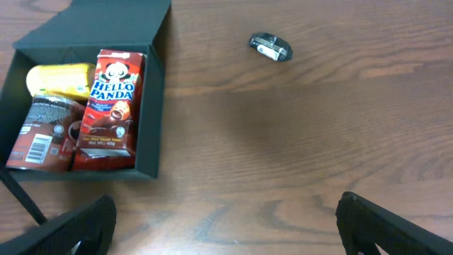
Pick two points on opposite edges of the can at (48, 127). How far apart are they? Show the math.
True size ≈ 9.9 cm
Edges: (36, 169), (58, 96)
Apparent size = √((58 - 36)² + (169 - 96)²) = 76 px
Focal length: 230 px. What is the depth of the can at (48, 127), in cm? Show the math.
Depth = focal length · true size / apparent size = 230 · 9.9 / 76 = 30.0 cm
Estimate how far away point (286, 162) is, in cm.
35.0
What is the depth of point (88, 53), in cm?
33.8
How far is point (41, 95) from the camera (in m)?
0.313
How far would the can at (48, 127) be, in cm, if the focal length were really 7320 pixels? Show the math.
Depth = focal length · true size / apparent size = 7320 · 9.9 / 76 = 953.5 cm
